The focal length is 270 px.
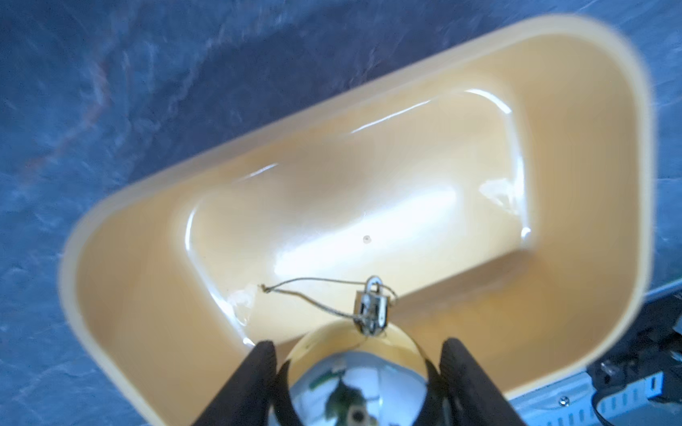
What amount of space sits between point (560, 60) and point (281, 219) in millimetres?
163

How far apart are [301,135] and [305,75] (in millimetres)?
30

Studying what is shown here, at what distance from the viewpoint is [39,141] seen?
15.3cm

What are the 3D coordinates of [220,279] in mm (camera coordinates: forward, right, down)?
(184, -79, 40)

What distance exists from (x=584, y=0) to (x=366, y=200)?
0.531 feet

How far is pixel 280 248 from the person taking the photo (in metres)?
0.179

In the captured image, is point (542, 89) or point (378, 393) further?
point (542, 89)

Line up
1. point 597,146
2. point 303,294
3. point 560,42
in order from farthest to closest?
point 303,294
point 597,146
point 560,42

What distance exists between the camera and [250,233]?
0.575 ft

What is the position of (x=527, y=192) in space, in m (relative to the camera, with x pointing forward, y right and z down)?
(0.173, 0.122, -0.013)

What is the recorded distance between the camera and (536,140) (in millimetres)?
157

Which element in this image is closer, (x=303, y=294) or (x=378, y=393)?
(x=378, y=393)

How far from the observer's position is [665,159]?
6.99 inches

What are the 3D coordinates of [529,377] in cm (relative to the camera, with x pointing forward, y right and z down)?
(14.4, 10.1, 8.2)

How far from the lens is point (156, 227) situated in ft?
0.542

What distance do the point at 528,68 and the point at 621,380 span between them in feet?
0.901

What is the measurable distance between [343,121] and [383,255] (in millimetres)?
86

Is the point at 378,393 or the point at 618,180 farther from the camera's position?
the point at 618,180

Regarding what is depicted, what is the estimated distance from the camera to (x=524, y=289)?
0.178m

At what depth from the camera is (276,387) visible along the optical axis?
0.079 meters

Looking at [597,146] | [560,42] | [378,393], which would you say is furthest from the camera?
[597,146]

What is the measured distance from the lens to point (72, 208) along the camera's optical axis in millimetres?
166

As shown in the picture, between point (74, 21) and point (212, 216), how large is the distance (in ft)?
0.360
